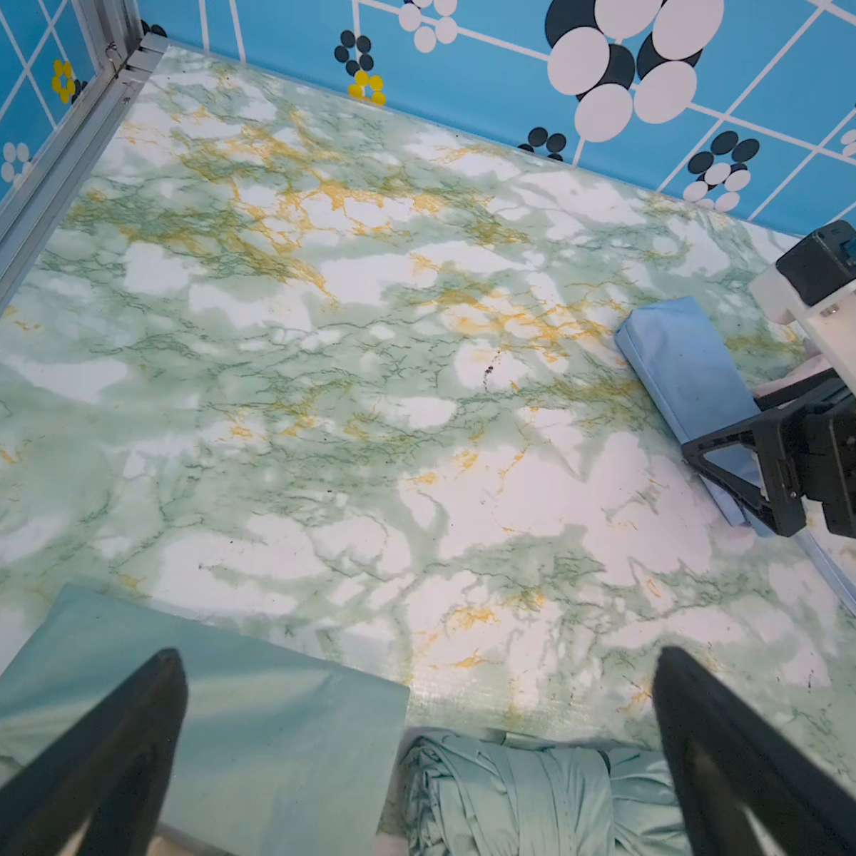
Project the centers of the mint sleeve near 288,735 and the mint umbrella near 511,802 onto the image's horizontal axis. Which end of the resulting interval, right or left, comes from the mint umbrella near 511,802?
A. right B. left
A.
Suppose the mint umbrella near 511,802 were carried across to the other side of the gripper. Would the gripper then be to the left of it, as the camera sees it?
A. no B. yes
A.
